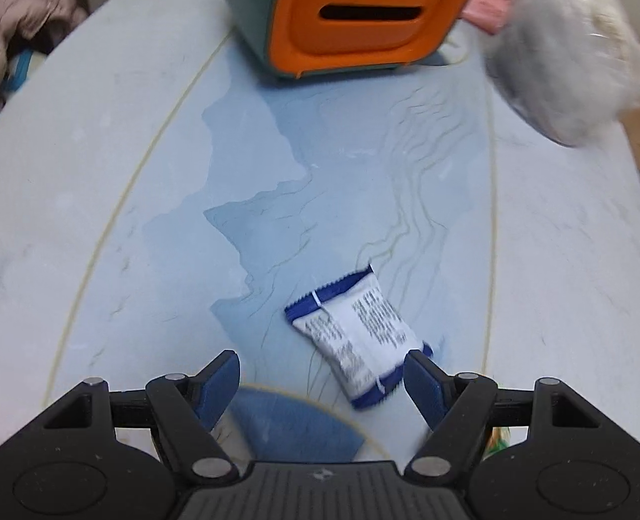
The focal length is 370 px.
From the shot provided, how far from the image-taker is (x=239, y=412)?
20.8 cm

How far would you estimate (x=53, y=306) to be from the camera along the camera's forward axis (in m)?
0.20

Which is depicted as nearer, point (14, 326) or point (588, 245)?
point (14, 326)

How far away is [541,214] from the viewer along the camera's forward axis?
0.32m

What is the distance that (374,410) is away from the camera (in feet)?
0.74

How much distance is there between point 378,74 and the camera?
33.8 cm

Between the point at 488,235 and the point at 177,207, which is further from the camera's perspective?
the point at 488,235

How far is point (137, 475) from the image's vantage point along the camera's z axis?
0.176 ft

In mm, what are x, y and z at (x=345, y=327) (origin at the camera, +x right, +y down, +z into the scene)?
(15, 41, 224)

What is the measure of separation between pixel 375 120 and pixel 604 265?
294 mm

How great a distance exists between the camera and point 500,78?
0.38 metres

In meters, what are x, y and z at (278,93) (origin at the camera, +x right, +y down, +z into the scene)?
(-0.036, -0.144, 0.300)

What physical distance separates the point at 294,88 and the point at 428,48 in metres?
0.14

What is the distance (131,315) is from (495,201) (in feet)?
1.01

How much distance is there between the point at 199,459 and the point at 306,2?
0.891ft

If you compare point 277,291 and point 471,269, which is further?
point 471,269

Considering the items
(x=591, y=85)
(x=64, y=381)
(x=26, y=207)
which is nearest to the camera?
(x=64, y=381)

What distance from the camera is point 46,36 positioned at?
548 mm

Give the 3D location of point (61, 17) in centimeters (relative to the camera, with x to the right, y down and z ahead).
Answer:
(-53.8, -50.8, 51.0)

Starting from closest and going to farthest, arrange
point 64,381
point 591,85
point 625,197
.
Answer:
point 64,381
point 591,85
point 625,197

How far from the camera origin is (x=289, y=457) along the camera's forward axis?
0.20 meters

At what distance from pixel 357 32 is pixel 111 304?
278 mm

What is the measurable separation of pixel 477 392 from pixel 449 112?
326mm
